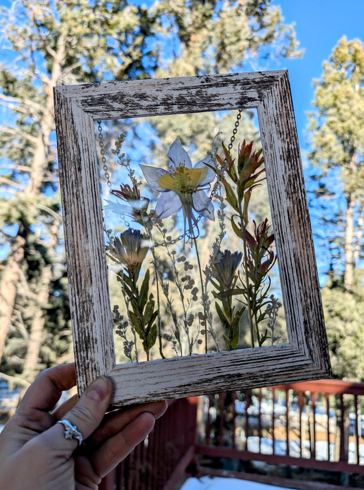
What's the distance from my viewpoint to the clear glass pane?
A: 0.50 meters B: 0.34 meters C: 0.15 meters D: 0.23 meters
B: 0.34 meters
What is the true 3D distance from the wooden picture frame located at (93, 246) to the clear glass pane located at (189, 236)?
A: 0.10 meters B: 0.16 meters C: 0.25 meters D: 0.07 meters
D: 0.07 meters
Is it more than 0.2 meters from the camera to pixel (118, 346)?
A: No B: Yes
B: Yes
From where this photo was taken, how far away is the wooden picture frame located at (93, 246)?
A: 0.32 meters B: 0.18 meters C: 0.93 meters D: 0.54 meters
A: 0.32 meters
